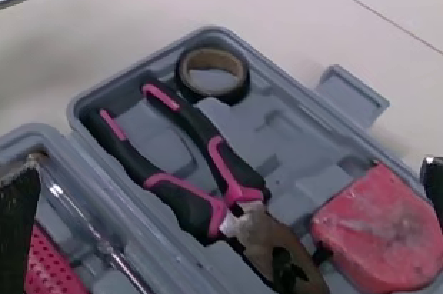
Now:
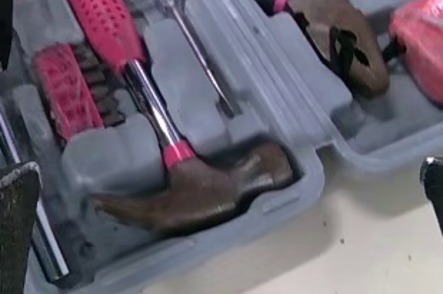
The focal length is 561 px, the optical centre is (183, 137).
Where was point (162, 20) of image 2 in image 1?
[107, 272]
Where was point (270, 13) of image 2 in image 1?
[206, 243]
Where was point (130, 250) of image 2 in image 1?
out of view
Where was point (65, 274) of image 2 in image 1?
out of view
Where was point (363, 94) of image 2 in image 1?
out of view
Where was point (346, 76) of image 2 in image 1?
out of view
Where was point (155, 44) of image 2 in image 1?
out of view
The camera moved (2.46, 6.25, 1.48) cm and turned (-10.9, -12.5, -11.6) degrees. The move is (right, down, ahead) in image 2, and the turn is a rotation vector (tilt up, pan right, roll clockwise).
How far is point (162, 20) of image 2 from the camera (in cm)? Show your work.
Same point in image 1: (107, 272)
Lens distortion: small
Without the rotation = (107, 272) rotated by (10.9, 12.5, 11.6) degrees = (216, 157)
Shift in y = 157 - 20 = 137 px
Pixels from centre = 157 - 137 = 20 px
Depth = (focal length * move down - pixels from centre * move ahead) / shift = (561 * 6.25 - 20 * 1.48) / 137 = (3506.25 - 29.6) / 137 = 3476.65 / 137 = 25.4 cm
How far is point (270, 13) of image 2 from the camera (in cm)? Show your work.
Same point in image 1: (206, 243)
Lens distortion: small
Without the rotation = (206, 243) rotated by (10.9, 12.5, 11.6) degrees = (318, 152)
Shift in y = 152 - 13 = 139 px
Pixels from centre = 152 - 137 = 15 px
Depth = (focal length * move down - pixels from centre * move ahead) / shift = (561 * 6.25 - 15 * 1.48) / 139 = (3506.25 - 22.2) / 139 = 3484.05 / 139 = 25.1 cm
